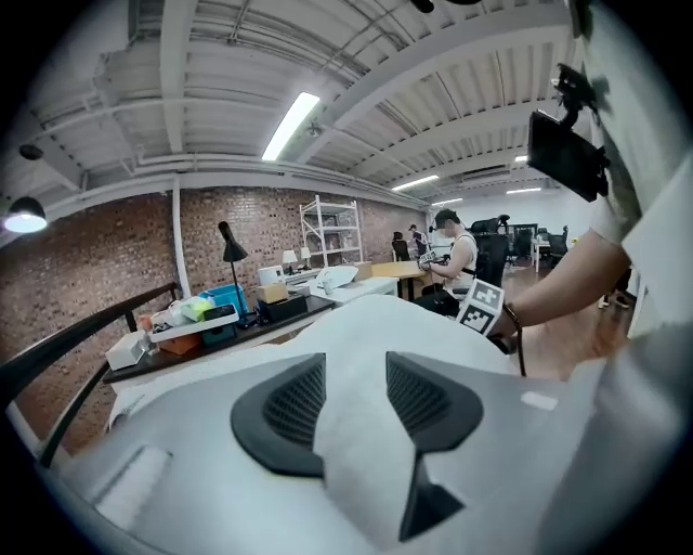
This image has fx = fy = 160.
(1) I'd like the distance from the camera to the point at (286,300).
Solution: 2.6 ft
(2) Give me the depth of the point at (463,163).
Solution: 10.1 ft
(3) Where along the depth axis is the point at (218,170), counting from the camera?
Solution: 6.4 ft
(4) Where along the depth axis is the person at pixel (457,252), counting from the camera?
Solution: 3.8 ft
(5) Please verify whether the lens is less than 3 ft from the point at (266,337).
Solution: yes
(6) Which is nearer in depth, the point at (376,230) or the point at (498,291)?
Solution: the point at (498,291)
